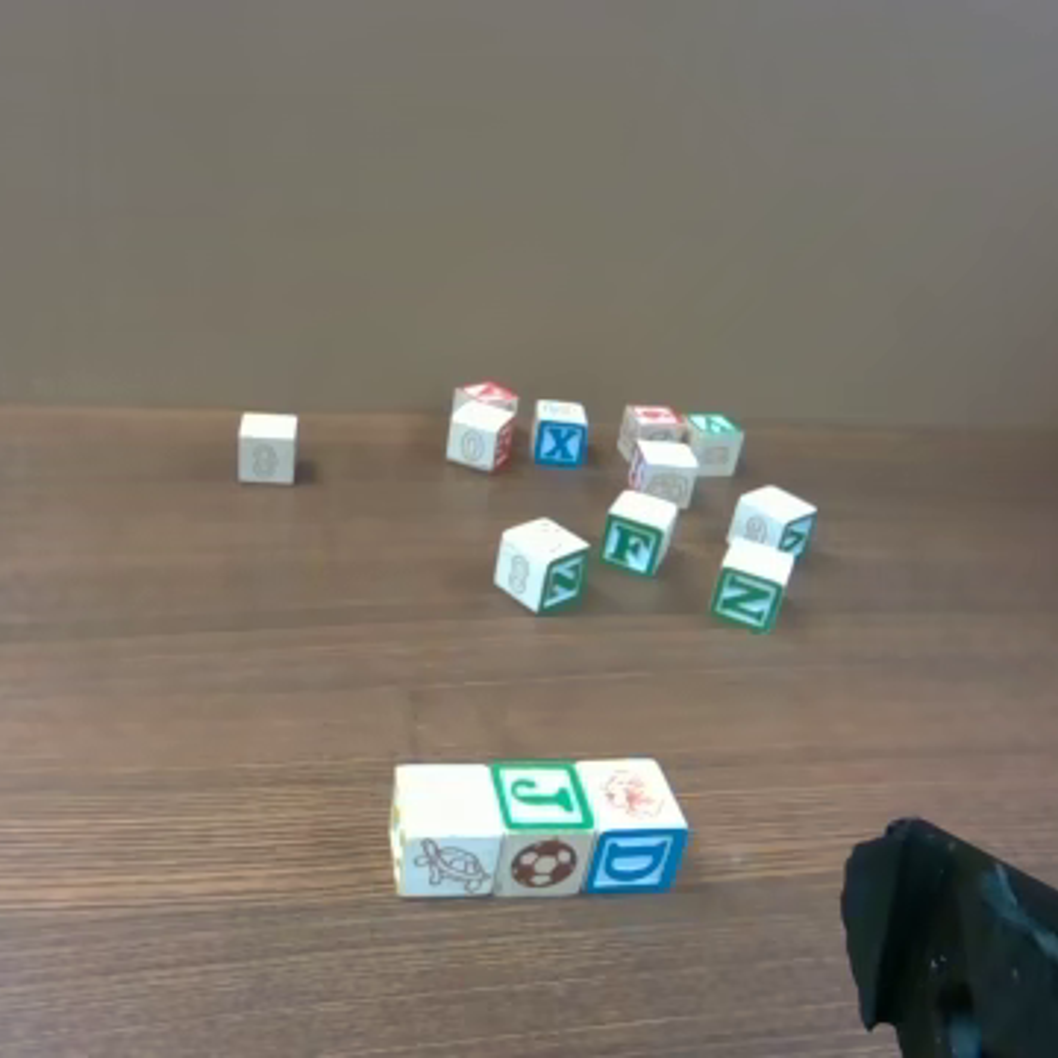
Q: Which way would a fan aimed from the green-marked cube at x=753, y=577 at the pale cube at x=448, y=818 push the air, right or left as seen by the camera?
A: left
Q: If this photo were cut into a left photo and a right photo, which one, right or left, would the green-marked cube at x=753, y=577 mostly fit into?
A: right
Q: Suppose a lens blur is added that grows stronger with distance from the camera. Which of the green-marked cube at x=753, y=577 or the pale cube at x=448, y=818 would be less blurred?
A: the pale cube
